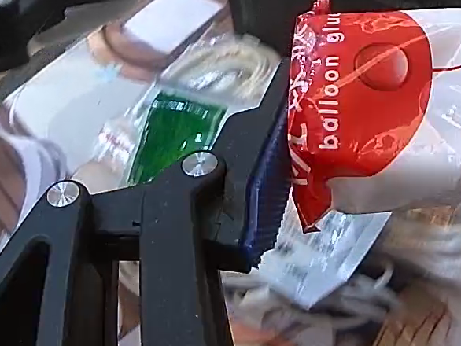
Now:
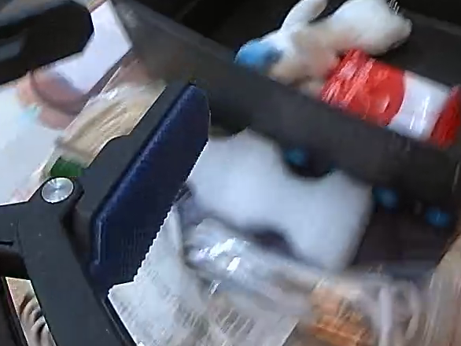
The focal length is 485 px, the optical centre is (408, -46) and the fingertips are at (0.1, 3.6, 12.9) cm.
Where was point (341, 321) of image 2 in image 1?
[433, 203]
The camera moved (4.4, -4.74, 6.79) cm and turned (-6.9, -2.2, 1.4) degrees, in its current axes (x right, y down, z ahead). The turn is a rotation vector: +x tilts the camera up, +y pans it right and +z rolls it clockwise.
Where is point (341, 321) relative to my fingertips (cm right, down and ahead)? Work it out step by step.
Same point in image 1: (433, 203)
Lens distortion: too large to triangulate
Estimated depth ≈ 12.9 cm
Right of the camera ≈ -2.3 cm
Down from the camera ≈ 12.5 cm
From the fingertips = (right, down, depth) - fingertips = (-2.3, 12.5, 12.9) - (0.1, 3.6, 12.9) = (-2.4, 8.9, 0.0) cm
Between the fingers? no
